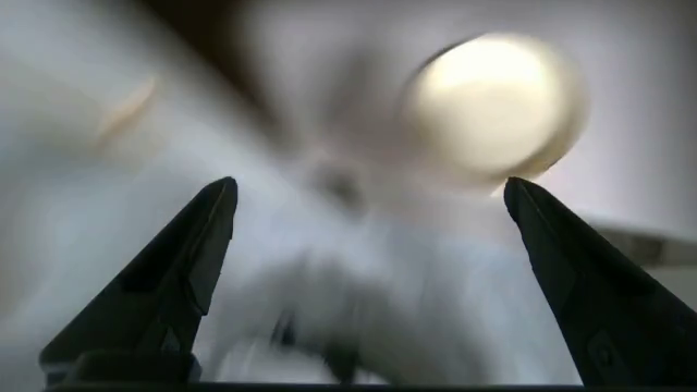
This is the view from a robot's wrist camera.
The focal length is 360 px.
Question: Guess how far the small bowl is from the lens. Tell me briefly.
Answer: 34.7 cm or so.

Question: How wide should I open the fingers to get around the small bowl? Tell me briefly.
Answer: About 15.4 cm across.

